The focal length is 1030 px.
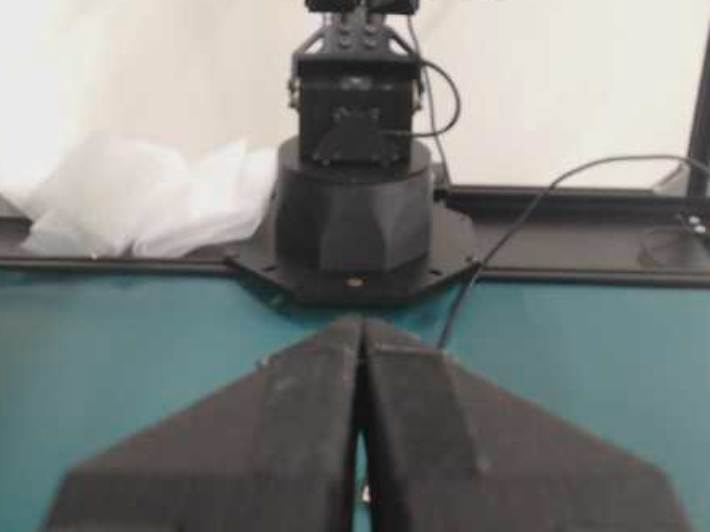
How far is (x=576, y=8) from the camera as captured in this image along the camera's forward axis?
3.977ft

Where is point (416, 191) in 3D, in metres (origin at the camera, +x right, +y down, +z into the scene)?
(0.045, -0.054, 0.754)

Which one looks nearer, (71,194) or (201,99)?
(71,194)

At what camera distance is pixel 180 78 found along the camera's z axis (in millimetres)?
1294

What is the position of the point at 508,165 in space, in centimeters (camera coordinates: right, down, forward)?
(19.3, -12.6, 130.2)

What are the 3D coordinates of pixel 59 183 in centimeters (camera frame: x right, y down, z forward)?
(-24.8, -6.9, 85.5)

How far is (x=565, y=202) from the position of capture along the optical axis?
34.98 inches

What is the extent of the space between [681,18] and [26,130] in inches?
32.68

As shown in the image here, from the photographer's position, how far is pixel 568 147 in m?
1.28

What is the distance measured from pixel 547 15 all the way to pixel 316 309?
63.7 cm

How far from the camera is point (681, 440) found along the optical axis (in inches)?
24.31

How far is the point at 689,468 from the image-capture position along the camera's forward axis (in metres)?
0.59

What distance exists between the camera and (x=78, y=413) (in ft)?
2.04

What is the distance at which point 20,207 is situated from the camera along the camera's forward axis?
857 mm

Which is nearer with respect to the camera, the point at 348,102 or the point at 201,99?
the point at 348,102

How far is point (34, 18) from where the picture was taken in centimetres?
127.9

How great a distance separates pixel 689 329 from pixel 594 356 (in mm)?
82

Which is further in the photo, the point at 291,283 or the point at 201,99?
the point at 201,99

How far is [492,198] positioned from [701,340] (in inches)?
9.61

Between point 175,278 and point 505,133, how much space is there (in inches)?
24.95

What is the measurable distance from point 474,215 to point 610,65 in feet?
1.50
